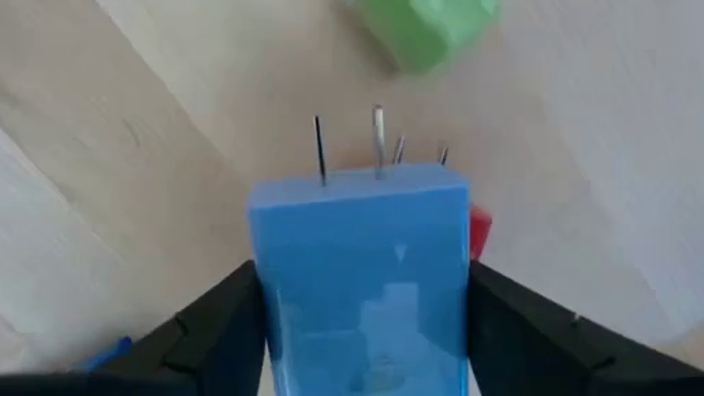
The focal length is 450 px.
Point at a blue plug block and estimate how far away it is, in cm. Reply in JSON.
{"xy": [358, 290], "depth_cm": 9.1}
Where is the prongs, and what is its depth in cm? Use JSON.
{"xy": [379, 141], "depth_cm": 14.0}
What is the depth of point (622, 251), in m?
0.158
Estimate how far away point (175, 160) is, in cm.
14.0
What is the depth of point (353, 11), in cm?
13.3
